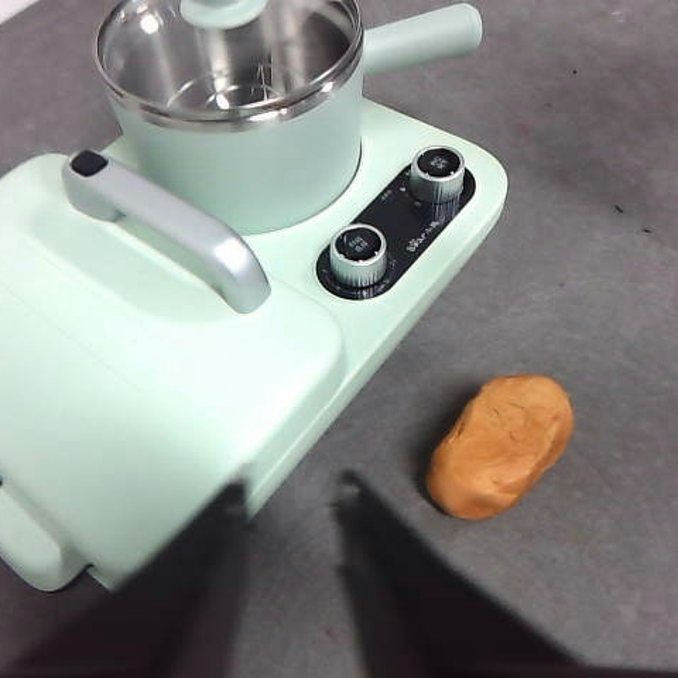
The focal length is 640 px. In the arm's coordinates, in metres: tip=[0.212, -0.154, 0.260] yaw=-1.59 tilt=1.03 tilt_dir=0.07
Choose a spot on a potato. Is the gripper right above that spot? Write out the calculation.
Potato: at (502, 444)
Spot straight below the gripper: below the image
Error right in the image ≈ 0.078 m
Error up in the image ≈ 0.108 m
Image right, in the arm's axes = (cos(yaw), sin(yaw)) = (cos(-1.59), sin(-1.59)) = (-0.019, -1.000)
Image up, in the arm's axes = (-sin(yaw), cos(yaw)) = (1.000, -0.019)
Move = error right × image right + error up × image up = 0.078 × (-0.019, -1.000) + 0.108 × (1.000, -0.019) = (0.107, -0.080) m
Target = tip + move = (0.212, -0.154) + (0.107, -0.080) = (0.319, -0.234) m
Distance to move = √(0.107² + (-0.080)²) = 0.134 m
Lined up (within 0.02 m)? 0.134 ≥ 0.02, so no
